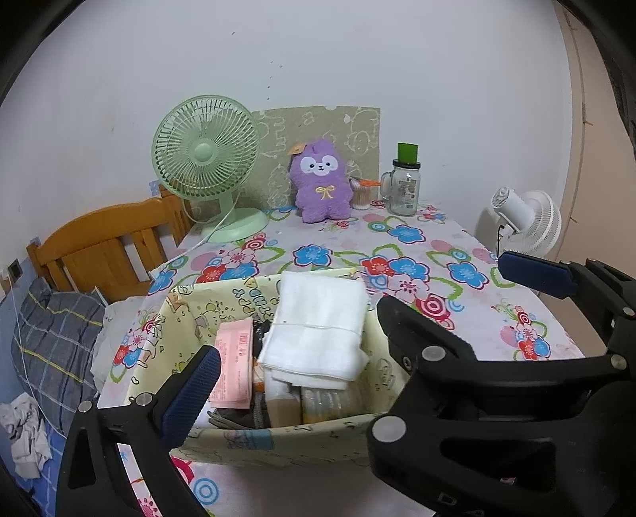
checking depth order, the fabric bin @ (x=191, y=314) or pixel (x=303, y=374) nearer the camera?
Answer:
Pixel (x=303, y=374)
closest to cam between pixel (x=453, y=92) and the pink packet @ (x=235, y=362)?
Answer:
The pink packet @ (x=235, y=362)
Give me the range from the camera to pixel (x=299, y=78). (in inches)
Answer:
19.2 inches
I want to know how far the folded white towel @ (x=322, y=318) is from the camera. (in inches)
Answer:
7.3 inches
